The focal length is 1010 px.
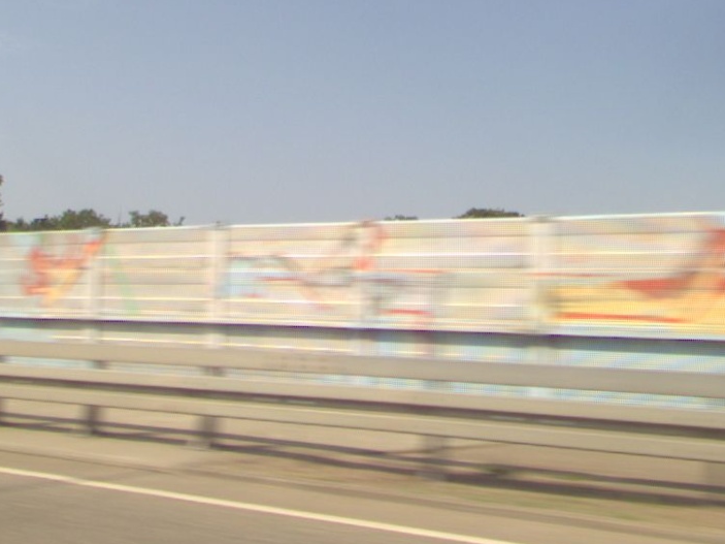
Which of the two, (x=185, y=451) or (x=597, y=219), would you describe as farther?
(x=597, y=219)

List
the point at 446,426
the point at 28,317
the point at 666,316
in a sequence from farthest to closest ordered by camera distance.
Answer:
the point at 28,317
the point at 666,316
the point at 446,426

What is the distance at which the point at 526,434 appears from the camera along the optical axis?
22.4ft

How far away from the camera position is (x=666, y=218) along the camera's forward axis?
961 cm

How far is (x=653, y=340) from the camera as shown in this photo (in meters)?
9.49

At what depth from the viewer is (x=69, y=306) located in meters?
13.2

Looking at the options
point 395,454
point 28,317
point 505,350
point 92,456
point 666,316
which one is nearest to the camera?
point 92,456

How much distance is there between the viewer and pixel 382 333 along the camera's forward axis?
10.9 meters

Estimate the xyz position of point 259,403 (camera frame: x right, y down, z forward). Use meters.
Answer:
(-0.82, 1.00, 7.95)

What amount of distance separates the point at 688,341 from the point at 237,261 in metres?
5.15

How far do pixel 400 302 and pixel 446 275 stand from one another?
1.97 ft

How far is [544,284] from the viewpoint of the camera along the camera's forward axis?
1013 cm

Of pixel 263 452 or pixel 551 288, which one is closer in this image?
pixel 263 452

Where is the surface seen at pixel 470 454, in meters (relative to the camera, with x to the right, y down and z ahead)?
(0.92, 1.50, 8.72)

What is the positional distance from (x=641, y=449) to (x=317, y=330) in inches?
211

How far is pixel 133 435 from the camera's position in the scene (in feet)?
30.4

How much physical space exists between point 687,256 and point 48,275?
320 inches

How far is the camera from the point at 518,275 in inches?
404

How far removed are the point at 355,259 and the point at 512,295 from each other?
184 centimetres

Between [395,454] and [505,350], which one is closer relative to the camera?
[395,454]

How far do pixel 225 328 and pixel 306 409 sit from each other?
173 inches

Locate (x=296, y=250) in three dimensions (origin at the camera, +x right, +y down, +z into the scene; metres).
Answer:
(-0.76, -0.24, 11.51)

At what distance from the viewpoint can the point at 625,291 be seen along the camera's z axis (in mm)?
9771
